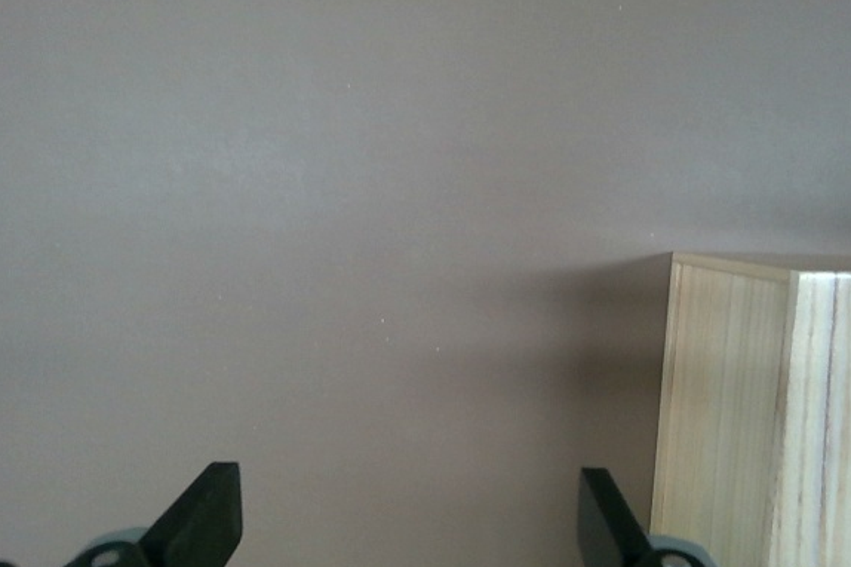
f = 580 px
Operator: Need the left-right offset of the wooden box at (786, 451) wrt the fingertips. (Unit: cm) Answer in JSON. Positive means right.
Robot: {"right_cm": 26.2}
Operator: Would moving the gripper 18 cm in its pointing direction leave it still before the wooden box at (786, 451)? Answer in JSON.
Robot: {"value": true}
